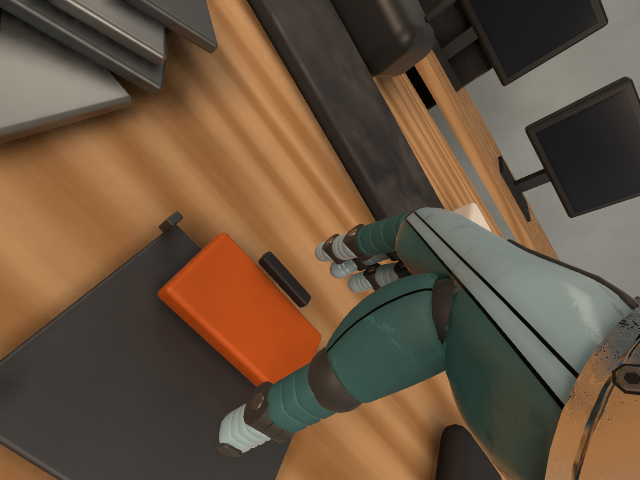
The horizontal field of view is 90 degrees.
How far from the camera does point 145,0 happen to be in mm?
188

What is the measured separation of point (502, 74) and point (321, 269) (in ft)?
4.115

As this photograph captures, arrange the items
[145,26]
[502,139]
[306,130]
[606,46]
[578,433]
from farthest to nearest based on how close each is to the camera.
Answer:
[502,139] → [606,46] → [306,130] → [145,26] → [578,433]

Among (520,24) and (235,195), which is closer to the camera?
(235,195)

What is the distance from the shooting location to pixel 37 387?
12.0cm

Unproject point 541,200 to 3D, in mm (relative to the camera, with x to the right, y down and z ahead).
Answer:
(1495, -267, 2164)

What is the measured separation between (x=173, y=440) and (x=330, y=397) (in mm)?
102

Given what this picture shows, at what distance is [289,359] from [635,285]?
3.076m

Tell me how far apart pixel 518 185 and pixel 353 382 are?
151.8 centimetres

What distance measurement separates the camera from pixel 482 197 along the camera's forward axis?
2295mm

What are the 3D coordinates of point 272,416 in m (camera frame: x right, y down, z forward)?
(-0.014, 0.054, 0.097)

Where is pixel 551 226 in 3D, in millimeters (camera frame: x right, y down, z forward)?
(1617, -94, 2240)

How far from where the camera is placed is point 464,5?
1.077m

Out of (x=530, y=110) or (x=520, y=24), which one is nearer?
(x=520, y=24)

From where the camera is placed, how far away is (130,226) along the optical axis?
172 mm

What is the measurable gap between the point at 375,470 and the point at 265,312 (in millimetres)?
156

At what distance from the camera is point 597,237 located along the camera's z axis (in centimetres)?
217.3

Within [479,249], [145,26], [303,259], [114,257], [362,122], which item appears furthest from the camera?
[362,122]

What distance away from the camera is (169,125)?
21.3 centimetres

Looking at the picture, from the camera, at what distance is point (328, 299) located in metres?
0.266

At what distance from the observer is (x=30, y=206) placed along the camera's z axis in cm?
14.4

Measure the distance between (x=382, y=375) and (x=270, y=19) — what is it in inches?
14.34

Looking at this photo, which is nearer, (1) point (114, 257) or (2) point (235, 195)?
(1) point (114, 257)
